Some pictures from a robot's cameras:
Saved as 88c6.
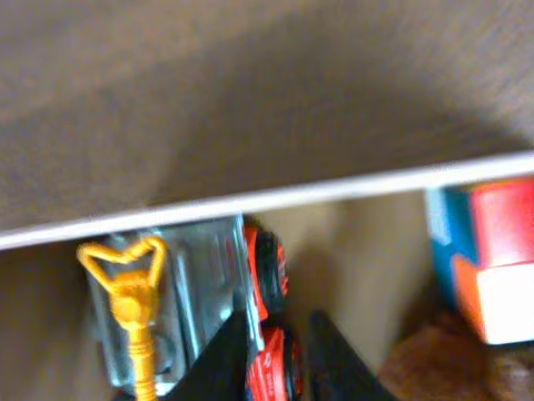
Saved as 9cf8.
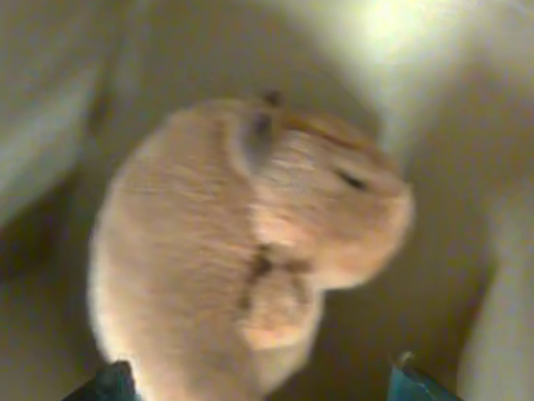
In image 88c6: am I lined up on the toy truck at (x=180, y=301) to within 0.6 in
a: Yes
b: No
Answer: b
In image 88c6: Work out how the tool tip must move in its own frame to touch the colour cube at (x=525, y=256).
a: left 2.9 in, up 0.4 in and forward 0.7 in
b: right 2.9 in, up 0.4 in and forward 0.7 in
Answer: b
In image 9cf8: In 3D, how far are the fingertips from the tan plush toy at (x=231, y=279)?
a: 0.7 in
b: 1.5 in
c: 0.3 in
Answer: b
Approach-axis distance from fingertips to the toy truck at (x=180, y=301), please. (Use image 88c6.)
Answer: 0.4 in.
